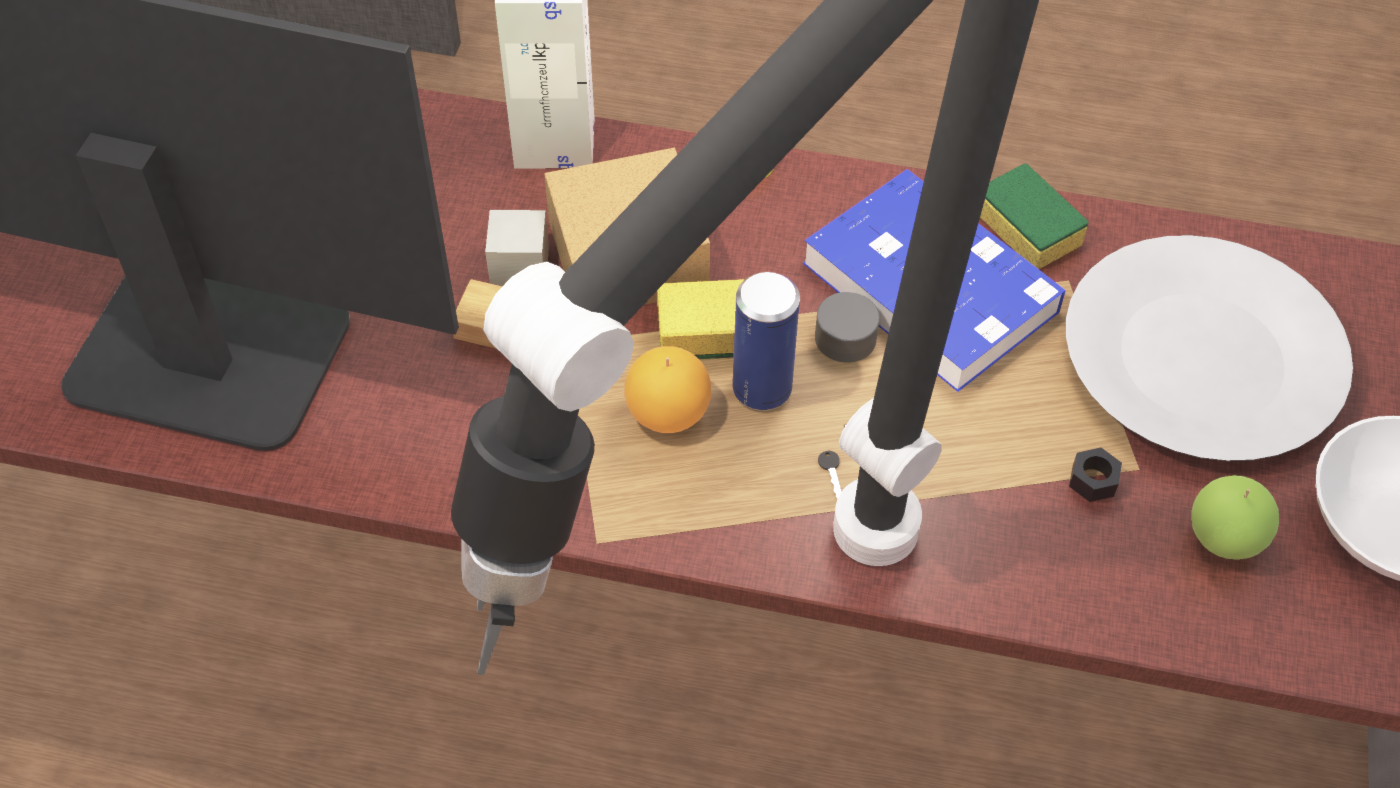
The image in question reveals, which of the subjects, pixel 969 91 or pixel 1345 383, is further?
pixel 1345 383

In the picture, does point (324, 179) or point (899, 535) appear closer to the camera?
point (324, 179)

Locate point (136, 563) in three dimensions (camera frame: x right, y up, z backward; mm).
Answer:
(-725, -218, -2195)

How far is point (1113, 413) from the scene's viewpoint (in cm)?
147.4

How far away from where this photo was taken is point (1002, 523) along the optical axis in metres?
1.44

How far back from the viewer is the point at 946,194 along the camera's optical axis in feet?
3.57

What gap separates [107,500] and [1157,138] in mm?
1636

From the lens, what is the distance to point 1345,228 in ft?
8.35

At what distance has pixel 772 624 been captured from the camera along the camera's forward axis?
2149 mm

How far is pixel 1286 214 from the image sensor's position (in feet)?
8.40

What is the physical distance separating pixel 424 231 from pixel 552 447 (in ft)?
1.39

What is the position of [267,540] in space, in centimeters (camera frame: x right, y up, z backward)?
(-56.2, -19.0, -221.6)

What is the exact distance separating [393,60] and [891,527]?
1.795 feet

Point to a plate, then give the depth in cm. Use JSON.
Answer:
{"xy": [1209, 347], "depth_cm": 154.3}

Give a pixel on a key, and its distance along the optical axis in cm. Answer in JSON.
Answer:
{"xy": [831, 466], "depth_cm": 146.6}

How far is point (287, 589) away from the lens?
7.132 ft

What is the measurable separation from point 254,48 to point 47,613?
1211 millimetres

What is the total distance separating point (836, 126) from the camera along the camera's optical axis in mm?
2661

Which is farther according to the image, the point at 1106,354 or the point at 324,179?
the point at 1106,354
